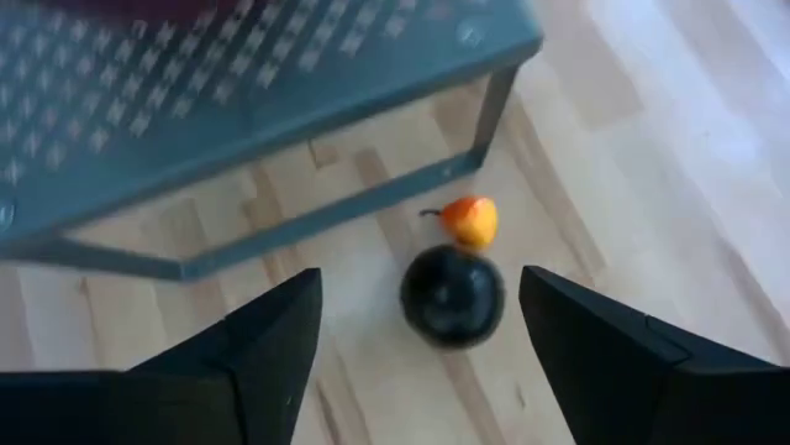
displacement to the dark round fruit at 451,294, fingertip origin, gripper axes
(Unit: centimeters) right by 1.9 cm / down by 5.1 cm / forward by 8.4 cm
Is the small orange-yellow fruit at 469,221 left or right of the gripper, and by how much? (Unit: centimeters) right by 3.3 cm
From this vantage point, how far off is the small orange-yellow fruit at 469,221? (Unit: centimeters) roughly 23.2 cm
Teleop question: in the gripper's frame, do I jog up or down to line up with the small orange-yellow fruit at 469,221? down
